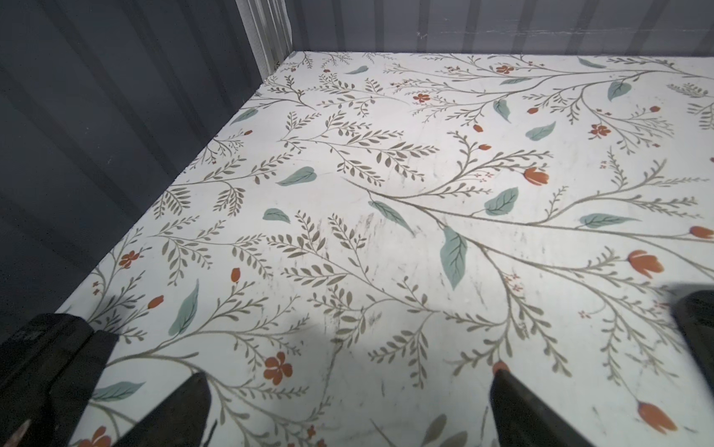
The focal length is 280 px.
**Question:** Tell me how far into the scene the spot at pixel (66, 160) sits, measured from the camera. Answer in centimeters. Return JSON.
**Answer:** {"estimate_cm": 21.5}

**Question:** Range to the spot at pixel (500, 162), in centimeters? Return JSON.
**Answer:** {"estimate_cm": 21.3}

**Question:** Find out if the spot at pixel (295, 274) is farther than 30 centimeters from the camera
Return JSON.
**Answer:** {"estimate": false}

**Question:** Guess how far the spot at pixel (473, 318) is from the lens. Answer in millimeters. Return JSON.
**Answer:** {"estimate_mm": 147}

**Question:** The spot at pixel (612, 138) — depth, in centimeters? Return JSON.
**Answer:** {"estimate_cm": 21.5}

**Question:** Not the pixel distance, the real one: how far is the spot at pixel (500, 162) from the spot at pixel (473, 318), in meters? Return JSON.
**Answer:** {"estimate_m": 0.119}

